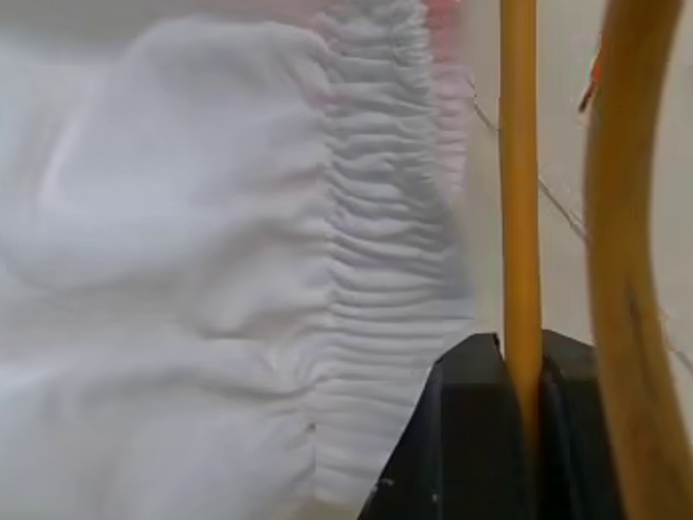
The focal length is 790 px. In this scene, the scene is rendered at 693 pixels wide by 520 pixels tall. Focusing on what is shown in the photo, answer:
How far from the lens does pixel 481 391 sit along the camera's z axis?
7.4 cm

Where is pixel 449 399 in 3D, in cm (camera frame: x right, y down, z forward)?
(1.0, 1.3, 7.3)

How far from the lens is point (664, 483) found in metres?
0.063

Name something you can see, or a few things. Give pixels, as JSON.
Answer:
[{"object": "wire hanger", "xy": [519, 108]}]

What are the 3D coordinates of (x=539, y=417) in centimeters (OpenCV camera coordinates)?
(1.9, 1.5, 7.5)

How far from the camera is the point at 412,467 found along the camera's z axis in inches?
2.69

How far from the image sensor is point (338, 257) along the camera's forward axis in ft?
0.362

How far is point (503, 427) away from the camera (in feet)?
0.227

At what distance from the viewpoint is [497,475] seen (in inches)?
2.55

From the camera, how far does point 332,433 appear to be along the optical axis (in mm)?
105

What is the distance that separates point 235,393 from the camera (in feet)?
0.350
